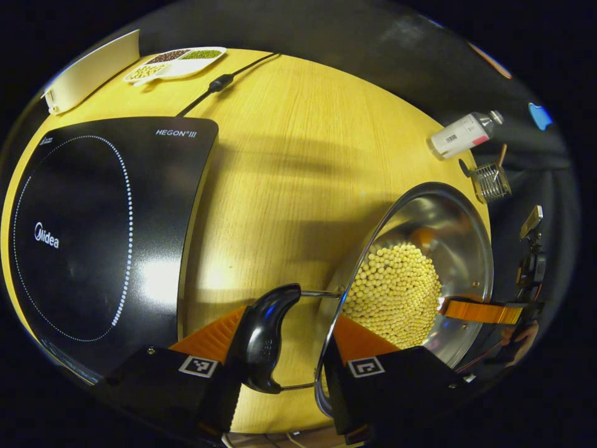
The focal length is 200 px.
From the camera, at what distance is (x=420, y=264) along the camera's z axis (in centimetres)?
20.2

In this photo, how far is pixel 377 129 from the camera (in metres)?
0.25

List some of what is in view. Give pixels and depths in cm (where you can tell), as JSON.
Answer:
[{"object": "induction cooktop", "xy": [98, 230]}, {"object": "pot", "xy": [433, 249], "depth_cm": 20.3}]

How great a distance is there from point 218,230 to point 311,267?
0.295ft

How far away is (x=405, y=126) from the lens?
27.8 centimetres

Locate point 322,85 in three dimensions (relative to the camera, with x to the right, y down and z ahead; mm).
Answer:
(42, -242, 235)

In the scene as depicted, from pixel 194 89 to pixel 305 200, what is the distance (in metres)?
0.22

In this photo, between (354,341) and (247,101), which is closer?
(354,341)

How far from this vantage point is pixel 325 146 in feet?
0.68

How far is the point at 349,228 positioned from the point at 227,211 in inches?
4.62

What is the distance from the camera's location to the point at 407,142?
0.27m

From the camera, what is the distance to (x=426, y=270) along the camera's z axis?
20.4 cm

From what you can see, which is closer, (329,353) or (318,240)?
(329,353)

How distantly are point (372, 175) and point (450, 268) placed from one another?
0.17 m

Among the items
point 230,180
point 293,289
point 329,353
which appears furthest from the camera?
point 230,180

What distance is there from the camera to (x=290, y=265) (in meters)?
0.17

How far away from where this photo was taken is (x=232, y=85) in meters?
0.19

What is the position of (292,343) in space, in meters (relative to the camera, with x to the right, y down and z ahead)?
(-0.003, 0.127, 0.156)
